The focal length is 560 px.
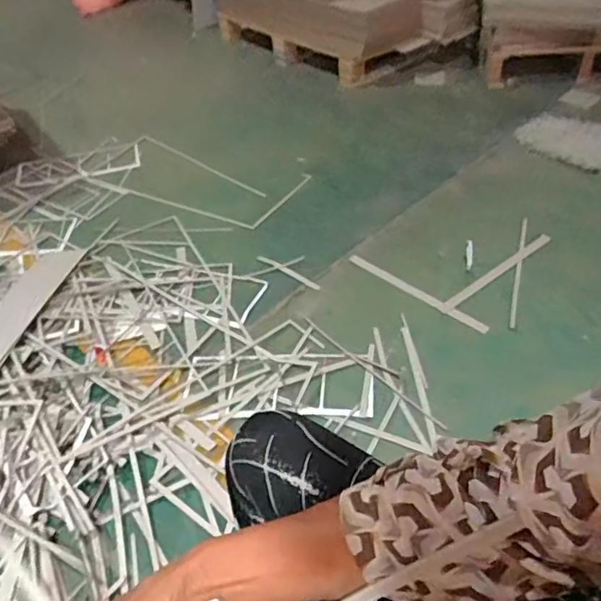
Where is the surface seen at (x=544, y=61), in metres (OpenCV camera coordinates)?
(0.889, -0.870, 2.031)

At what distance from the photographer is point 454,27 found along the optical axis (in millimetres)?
2117

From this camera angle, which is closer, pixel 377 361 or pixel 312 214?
pixel 377 361

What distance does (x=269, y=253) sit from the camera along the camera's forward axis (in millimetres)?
1548

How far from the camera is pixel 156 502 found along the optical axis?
1001mm

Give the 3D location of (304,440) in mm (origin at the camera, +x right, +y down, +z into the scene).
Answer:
(4, 132, 523)

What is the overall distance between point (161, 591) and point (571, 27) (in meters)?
2.132

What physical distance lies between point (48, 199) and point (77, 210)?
0.433 feet

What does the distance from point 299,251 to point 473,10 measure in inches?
48.61

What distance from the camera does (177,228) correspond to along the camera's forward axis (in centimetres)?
160.1

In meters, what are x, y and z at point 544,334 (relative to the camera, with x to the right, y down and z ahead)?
(0.531, 0.075, 1.204)

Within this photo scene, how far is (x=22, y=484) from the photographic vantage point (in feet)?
3.262

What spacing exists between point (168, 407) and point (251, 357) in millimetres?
210

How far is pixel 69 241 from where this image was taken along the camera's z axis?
1.618m

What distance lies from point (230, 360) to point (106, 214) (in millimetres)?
781

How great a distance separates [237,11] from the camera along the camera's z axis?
8.286 feet

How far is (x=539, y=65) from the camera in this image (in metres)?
2.039

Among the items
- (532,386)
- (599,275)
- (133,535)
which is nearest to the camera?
(133,535)

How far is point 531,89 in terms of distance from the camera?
2131mm

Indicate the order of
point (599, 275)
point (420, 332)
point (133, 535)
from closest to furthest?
point (133, 535) → point (420, 332) → point (599, 275)

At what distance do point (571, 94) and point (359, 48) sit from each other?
2.604ft

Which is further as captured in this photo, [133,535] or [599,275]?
[599,275]

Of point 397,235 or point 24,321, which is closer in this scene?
point 24,321
